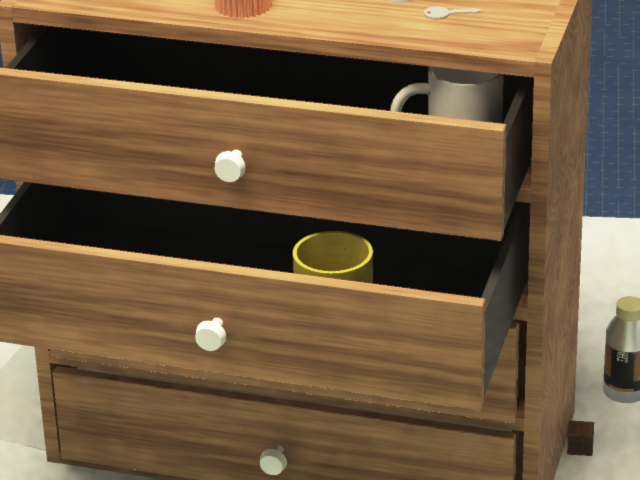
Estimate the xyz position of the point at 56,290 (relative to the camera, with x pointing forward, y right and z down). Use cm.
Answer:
(204.7, -23.9, 4.6)

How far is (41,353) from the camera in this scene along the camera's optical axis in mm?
2320

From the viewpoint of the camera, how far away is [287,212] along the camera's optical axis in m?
2.03

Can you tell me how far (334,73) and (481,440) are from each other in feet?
1.27

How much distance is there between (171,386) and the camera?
2.29 meters

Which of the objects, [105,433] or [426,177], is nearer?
[426,177]

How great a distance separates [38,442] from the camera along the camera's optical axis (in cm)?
242.5

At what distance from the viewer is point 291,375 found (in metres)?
2.02

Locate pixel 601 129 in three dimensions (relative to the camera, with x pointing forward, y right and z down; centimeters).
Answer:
(423.9, 53.0, -20.8)

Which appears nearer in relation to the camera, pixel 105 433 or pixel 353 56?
pixel 353 56

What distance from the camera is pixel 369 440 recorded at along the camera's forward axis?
7.372 ft

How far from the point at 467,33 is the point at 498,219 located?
185 mm

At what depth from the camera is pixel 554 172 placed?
2.08 meters

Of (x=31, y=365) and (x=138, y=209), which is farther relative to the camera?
(x=31, y=365)

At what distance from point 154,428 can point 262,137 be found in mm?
447

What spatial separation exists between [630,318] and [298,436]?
0.40 meters

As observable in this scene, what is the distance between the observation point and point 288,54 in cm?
220.1
